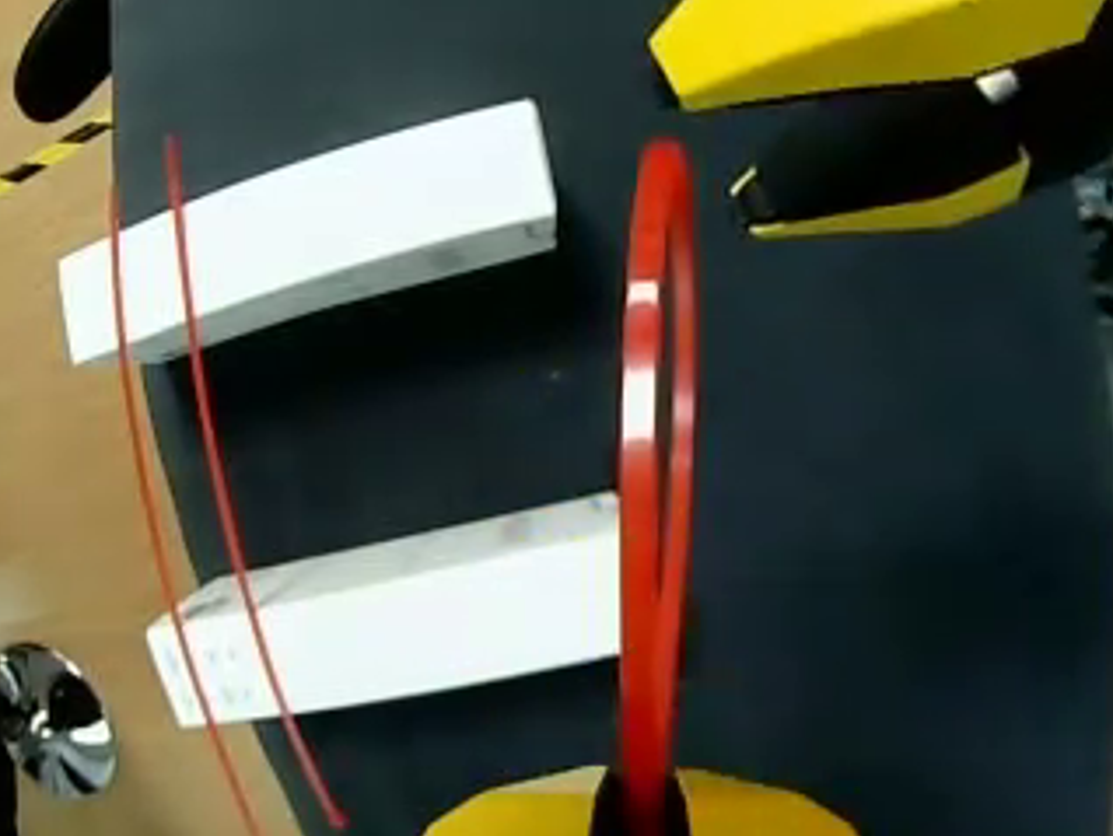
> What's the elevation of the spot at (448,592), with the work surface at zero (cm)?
It's 11.1 cm up.
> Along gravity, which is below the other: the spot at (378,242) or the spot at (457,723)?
The spot at (457,723) is lower.
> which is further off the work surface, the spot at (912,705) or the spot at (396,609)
The spot at (396,609) is higher.
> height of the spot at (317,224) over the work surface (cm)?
Its height is 11.0 cm.
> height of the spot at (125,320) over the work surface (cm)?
It's 11.1 cm up.
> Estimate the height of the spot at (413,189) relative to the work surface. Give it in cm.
It's 11.0 cm up.
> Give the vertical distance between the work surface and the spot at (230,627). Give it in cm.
It's 10.9 cm up.
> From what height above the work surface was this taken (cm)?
The camera is at 46.1 cm.
